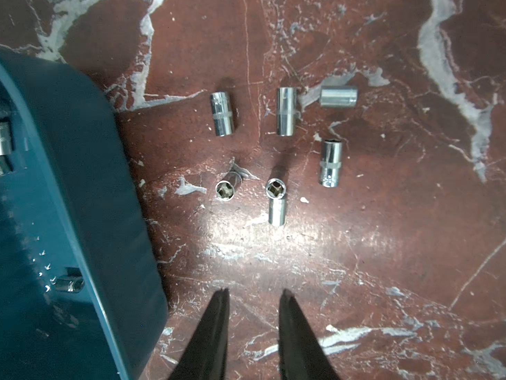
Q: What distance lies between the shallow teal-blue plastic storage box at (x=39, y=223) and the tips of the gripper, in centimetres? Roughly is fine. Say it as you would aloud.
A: twenty-three centimetres
